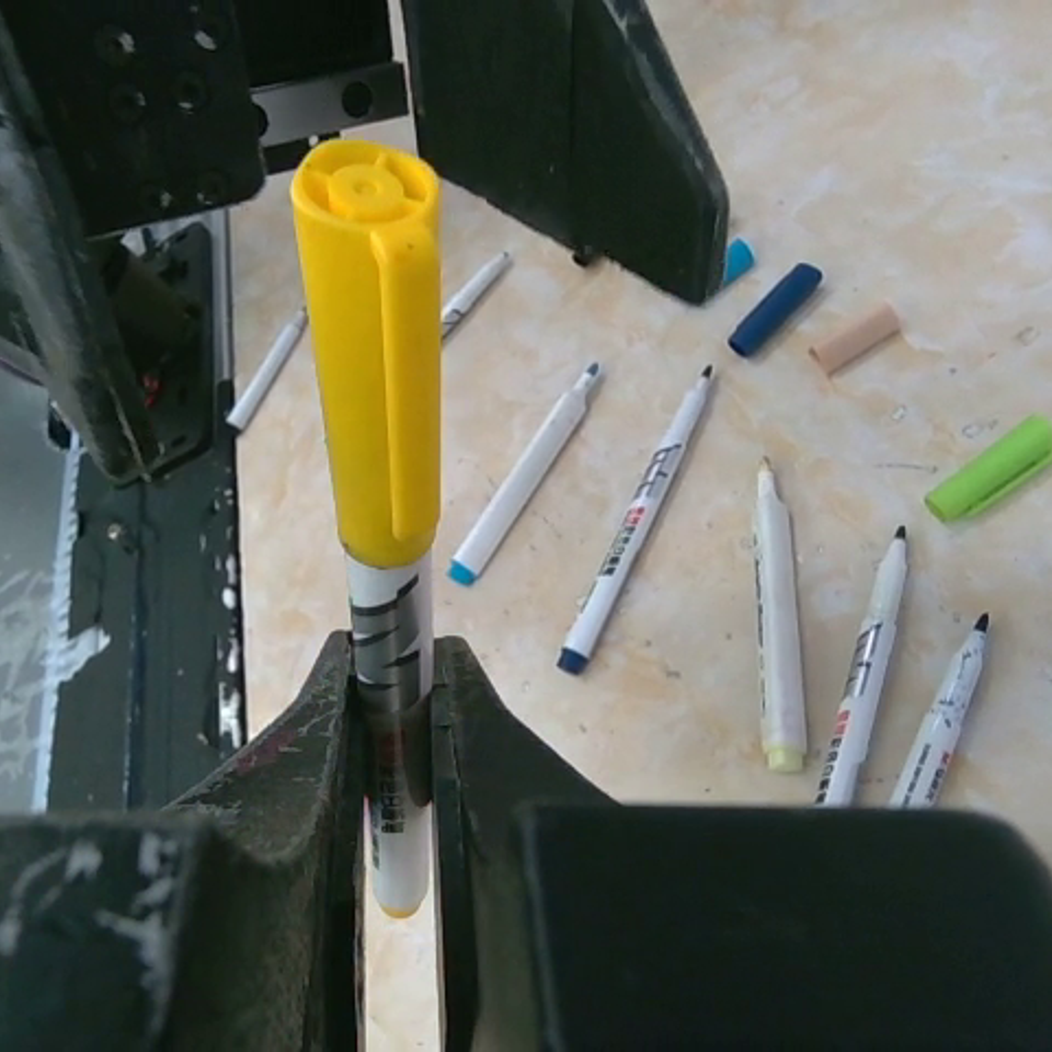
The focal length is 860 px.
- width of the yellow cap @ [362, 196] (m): 0.011
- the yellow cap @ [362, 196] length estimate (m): 0.042
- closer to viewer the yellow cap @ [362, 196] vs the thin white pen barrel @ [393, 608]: yellow cap
